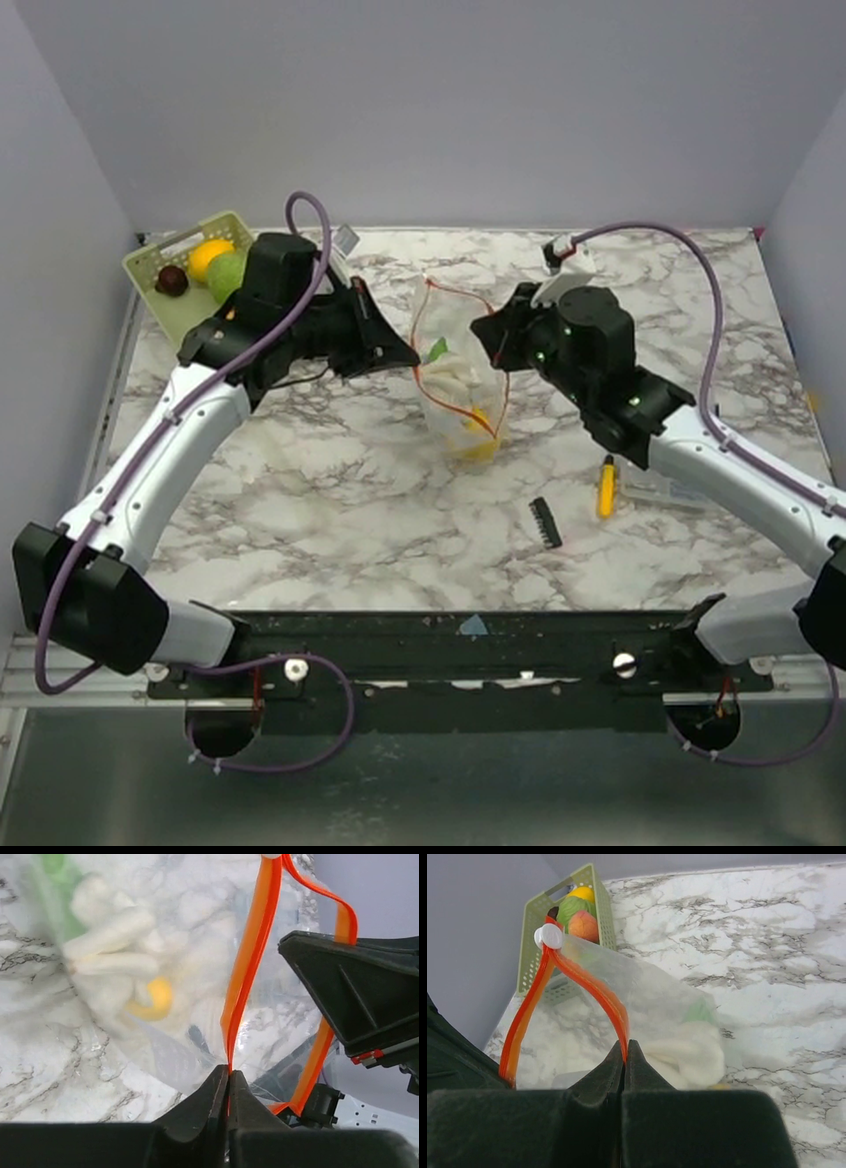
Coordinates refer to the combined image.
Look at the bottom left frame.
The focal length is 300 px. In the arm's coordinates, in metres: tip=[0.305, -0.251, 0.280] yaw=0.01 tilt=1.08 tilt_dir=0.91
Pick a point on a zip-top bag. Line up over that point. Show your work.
Zip-top bag: at (185, 929)
Spot straight below the gripper: (51, 1039)
Gap right in the picture ≈ 0.181 m
Gap up in the picture ≈ 0.147 m
Picture right, in the arm's axes = (cos(yaw), sin(yaw)) = (cos(0.01), sin(0.01)) = (1.000, 0.010)
Picture up, in the arm's axes = (-sin(yaw), cos(yaw)) = (-0.010, 1.000)
Move = gap right × picture right + gap up × picture up = 0.181 × (1.000, 0.010) + 0.147 × (-0.010, 1.000) = (0.180, 0.149) m
Goal = tip + move = (0.305, -0.251) + (0.180, 0.149) = (0.485, -0.102) m
Length of the move = √(0.180² + 0.149²) = 0.234 m
Lined up before the move (within 0.02 m)? 0.234 ≥ 0.02, so no
